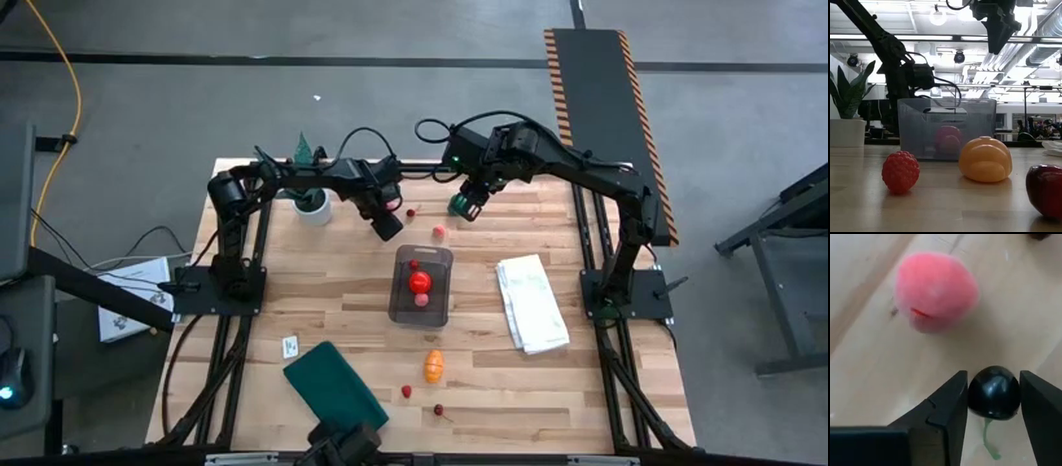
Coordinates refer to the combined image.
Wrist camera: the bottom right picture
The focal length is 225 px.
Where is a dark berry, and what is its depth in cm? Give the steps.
Pixel: (994, 393)
Opposite edges: (972, 412), (1017, 412)
Size in the image = 1017 - 972 = 45 px
True size ≈ 2.0 cm
Distance from the camera = focal length · true size / size in the image = 225 · 2.0 / 45 = 10.0 cm
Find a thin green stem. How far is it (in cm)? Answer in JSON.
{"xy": [993, 452], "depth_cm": 12.5}
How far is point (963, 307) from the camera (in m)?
0.083
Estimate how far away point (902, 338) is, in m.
0.109
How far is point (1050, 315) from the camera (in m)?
0.117
